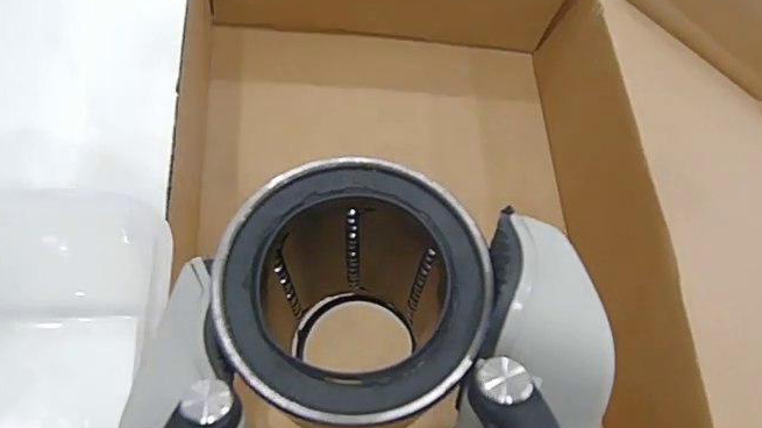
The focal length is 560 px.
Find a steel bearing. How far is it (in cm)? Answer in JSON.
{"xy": [354, 185], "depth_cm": 11.1}
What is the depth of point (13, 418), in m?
0.236
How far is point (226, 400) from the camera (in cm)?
8.9
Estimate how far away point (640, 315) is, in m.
0.258
